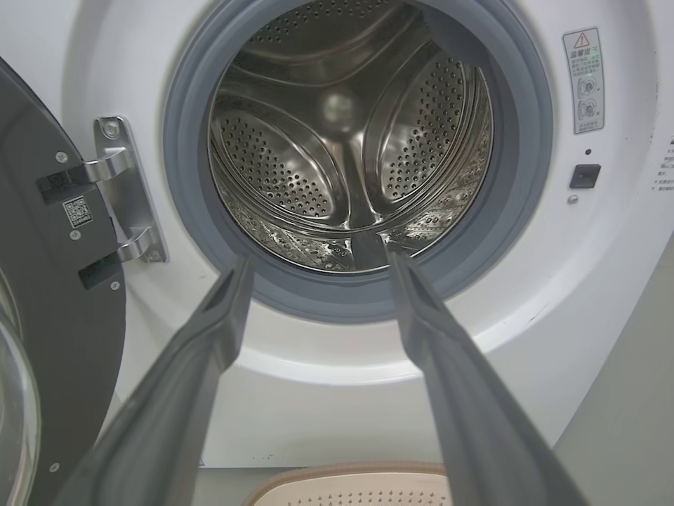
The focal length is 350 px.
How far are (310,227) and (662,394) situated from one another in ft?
2.489

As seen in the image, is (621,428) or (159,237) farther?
(621,428)

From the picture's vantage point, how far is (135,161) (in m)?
0.292

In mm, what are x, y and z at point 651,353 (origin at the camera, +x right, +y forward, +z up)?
(669, 730, -215)

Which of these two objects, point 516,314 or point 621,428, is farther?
point 621,428

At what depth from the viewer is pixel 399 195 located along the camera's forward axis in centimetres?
73.3

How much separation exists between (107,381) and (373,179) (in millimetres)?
558

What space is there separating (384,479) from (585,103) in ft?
1.478

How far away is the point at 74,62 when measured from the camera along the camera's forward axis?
24.2 cm

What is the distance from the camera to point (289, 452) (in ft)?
1.671

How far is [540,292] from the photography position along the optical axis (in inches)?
14.72

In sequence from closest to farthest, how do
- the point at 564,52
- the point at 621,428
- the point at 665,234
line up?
the point at 564,52 → the point at 665,234 → the point at 621,428

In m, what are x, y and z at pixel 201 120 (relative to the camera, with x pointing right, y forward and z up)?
(-0.112, 0.281, 0.110)

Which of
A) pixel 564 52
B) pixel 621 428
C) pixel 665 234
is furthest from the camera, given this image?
pixel 621 428

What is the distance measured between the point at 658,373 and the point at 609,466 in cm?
27.4

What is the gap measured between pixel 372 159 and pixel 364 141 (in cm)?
4.1

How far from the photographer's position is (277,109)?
2.035 feet

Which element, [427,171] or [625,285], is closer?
[625,285]

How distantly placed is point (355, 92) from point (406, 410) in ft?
1.724

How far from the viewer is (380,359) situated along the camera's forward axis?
1.409 ft

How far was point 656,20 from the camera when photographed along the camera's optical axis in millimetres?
229

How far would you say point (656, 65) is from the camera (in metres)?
0.246

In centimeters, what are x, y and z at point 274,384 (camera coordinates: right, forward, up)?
(-7.6, 42.2, -16.0)
